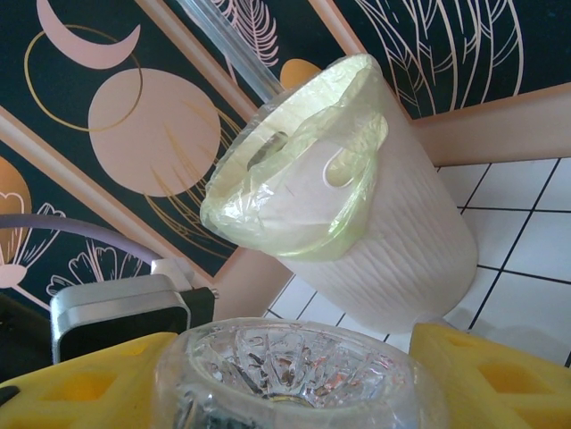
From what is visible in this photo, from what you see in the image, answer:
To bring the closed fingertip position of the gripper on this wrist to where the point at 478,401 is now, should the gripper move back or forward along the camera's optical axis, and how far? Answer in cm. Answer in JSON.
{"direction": "back", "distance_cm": 3.5}

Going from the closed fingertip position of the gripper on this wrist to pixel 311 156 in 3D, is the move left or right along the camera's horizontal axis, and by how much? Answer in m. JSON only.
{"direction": "right", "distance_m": 0.022}

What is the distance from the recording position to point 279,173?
1.062ft

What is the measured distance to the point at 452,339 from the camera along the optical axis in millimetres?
80

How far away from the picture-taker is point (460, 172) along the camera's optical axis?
0.620 meters

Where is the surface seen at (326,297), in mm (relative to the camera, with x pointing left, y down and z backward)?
(-58, 109, -489)

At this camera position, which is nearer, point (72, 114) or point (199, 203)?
point (72, 114)

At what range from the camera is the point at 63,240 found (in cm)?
63.3

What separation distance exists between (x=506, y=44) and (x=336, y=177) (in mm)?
302

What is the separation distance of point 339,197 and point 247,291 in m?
0.517

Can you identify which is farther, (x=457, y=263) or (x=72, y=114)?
(x=72, y=114)

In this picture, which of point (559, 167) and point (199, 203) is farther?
point (199, 203)

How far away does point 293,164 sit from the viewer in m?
0.320

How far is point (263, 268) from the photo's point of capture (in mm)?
820

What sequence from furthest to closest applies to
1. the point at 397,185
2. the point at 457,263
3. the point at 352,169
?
the point at 457,263, the point at 397,185, the point at 352,169

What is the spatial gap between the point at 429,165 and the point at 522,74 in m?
0.182

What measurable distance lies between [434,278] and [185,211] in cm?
50.7

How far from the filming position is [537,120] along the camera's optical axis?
18.85 inches

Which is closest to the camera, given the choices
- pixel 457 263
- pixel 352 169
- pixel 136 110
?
pixel 352 169

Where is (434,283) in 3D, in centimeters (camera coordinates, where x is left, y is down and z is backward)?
(-18.2, 8.0, -42.9)

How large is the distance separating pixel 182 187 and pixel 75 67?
0.930 feet

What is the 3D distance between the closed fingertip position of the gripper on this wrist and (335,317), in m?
0.520

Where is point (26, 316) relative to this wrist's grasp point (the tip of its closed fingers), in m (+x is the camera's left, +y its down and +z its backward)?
(0.142, 0.019, -0.095)

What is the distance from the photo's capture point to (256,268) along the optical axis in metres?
0.813

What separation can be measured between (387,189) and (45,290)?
0.615m

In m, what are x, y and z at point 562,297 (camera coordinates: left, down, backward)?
(-0.296, 0.084, -0.372)

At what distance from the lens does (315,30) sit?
1.977 ft
